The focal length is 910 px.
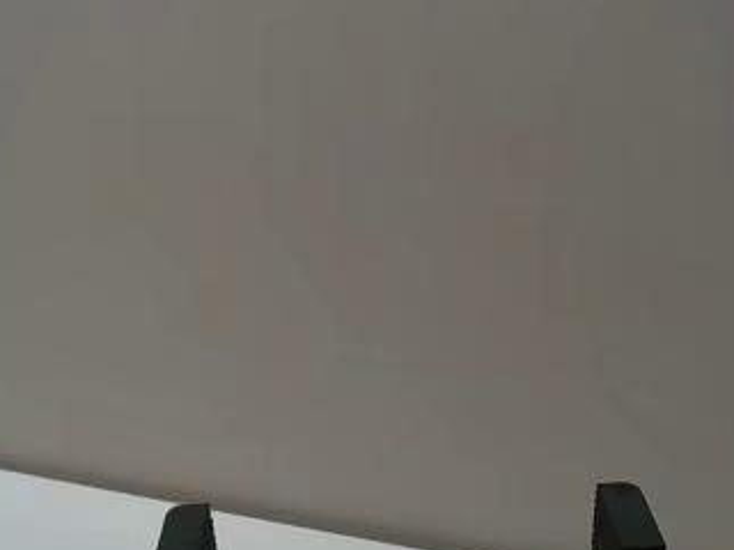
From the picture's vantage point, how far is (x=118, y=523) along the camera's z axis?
0.457 meters

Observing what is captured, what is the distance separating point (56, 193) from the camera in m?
0.471

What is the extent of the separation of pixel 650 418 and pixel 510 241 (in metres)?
0.114

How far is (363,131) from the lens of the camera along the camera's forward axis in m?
0.419

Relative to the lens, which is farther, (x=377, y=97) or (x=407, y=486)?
(x=407, y=486)

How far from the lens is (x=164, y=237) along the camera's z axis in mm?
465

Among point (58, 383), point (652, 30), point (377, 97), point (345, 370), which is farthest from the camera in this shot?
point (58, 383)

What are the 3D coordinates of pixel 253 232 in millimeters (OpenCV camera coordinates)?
(-56, -21, 451)

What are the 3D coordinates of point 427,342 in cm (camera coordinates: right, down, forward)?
(3.0, 3.4, 44.9)

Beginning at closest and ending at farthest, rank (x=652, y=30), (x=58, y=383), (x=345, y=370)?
(x=652, y=30)
(x=345, y=370)
(x=58, y=383)

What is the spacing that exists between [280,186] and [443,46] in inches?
4.08

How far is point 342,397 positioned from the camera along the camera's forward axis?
0.470 meters

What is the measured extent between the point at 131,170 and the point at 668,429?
0.296 m

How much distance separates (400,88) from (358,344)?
131mm

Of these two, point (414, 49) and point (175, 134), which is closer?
point (414, 49)

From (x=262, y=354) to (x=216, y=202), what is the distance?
8.2cm

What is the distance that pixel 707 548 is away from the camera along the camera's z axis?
0.455 m

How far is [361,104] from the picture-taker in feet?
1.361

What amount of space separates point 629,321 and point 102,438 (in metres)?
0.298

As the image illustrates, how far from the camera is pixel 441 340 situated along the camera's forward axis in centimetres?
44.7

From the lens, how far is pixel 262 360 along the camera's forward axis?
473mm

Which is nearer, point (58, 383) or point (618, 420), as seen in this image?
point (618, 420)

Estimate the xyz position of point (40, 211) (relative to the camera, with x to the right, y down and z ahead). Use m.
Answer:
(-0.172, -0.033, 0.478)
